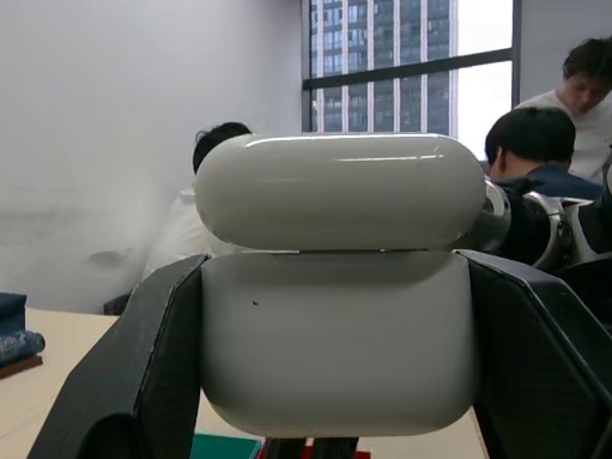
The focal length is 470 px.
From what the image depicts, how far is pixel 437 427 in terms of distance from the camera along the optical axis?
8.3 cm

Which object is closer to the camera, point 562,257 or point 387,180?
point 387,180

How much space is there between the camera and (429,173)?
0.259 feet

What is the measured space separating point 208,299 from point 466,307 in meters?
0.05

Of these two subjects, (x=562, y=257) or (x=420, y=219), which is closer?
(x=420, y=219)

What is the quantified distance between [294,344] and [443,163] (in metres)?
0.04

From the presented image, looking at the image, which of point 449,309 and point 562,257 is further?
point 562,257

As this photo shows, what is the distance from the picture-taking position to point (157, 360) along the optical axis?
63mm

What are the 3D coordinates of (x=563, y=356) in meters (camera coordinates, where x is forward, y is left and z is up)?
(0.063, -0.034, -0.017)

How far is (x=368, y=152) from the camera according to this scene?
80 mm

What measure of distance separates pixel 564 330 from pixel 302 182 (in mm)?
44

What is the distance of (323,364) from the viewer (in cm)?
8.1

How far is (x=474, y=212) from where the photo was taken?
0.273 feet

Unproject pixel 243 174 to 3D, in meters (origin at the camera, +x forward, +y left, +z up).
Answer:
(0.080, 0.011, 0.009)

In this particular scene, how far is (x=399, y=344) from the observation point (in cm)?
8.2

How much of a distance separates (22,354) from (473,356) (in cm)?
65.4

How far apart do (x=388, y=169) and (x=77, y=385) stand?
57 millimetres

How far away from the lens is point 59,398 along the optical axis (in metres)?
0.06

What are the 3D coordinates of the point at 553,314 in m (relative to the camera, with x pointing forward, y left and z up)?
(0.068, -0.035, -0.012)

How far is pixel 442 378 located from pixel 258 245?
0.04 meters

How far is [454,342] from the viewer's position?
0.270 feet
